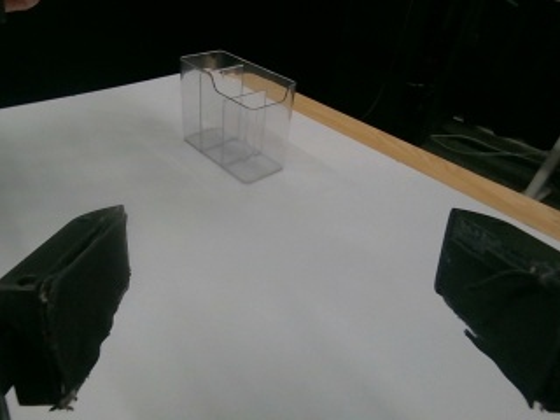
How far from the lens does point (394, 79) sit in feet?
4.99

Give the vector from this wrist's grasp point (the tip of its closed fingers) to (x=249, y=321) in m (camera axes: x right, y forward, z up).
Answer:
(-0.020, 0.158, -0.073)

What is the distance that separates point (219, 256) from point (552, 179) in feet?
6.41

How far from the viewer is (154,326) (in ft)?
0.84

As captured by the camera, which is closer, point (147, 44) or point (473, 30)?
point (147, 44)

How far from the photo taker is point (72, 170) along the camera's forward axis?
1.272ft

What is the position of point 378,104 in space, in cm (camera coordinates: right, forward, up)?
(39.9, 159.4, 43.2)

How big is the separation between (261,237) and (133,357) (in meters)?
0.15

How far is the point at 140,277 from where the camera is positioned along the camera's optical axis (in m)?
0.29

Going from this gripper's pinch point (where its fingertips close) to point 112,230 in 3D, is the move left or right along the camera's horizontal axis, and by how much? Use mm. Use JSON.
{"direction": "left", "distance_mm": 35}

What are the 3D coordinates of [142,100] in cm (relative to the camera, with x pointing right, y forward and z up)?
(-20.3, 54.4, 16.2)

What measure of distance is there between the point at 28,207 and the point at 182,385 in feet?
0.76

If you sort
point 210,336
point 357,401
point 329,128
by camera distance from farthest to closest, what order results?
point 329,128, point 210,336, point 357,401

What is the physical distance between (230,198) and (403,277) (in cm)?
17.6

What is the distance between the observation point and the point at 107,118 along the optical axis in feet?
1.60

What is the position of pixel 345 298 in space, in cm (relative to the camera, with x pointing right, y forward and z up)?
(5.0, 29.9, -6.8)

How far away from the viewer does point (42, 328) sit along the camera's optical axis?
0.197ft

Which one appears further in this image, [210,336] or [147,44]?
[147,44]

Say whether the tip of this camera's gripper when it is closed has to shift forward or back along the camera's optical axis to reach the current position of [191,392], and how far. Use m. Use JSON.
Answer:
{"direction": "forward", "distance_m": 0.112}

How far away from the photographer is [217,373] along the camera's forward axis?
237 mm

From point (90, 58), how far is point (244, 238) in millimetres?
683

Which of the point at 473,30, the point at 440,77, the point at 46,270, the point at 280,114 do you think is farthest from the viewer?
the point at 440,77

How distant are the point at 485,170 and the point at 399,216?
1658 millimetres

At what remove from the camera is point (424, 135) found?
1.81 m

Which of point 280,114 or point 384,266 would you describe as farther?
point 280,114

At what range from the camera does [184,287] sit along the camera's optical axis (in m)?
0.29

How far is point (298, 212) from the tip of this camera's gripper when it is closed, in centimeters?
26.4
